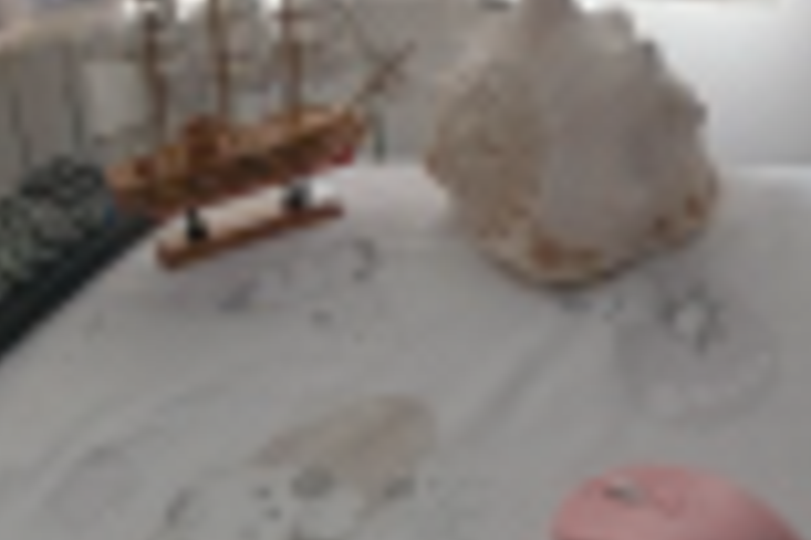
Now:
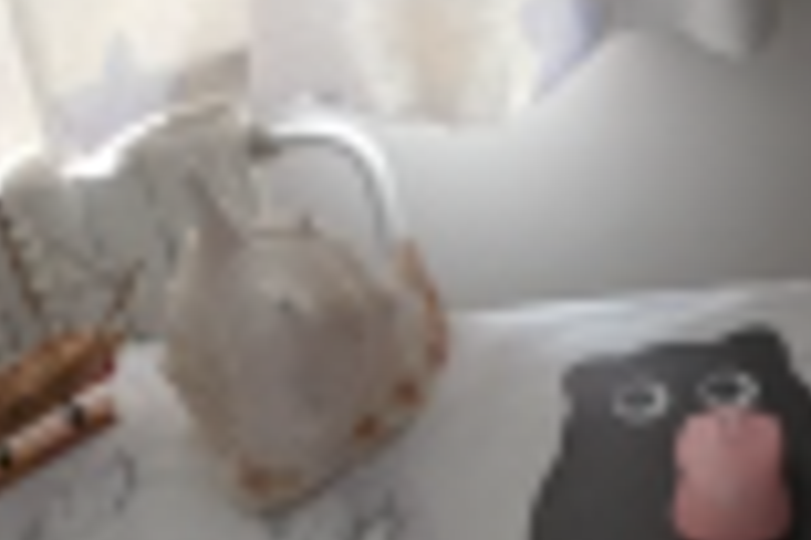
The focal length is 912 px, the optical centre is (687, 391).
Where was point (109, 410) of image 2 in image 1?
[334, 202]
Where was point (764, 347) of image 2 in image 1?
out of view
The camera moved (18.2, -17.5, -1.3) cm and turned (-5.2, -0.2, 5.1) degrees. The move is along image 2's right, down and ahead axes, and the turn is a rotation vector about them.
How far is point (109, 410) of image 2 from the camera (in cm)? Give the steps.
Same point in image 1: (334, 202)
Lens distortion: too large to triangulate
Depth by eye ≈ 58.7 cm
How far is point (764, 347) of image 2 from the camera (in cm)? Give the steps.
Same point in image 1: out of view, so can't triangulate
Depth by eye ≈ 63.1 cm
